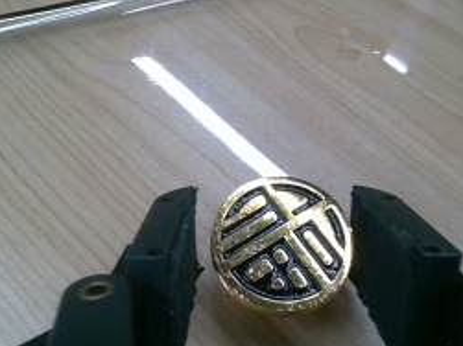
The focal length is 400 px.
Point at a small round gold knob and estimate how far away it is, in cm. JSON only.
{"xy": [281, 245], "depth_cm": 8.0}
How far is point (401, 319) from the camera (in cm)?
7.2
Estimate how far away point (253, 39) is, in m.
0.16
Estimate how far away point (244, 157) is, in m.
0.14
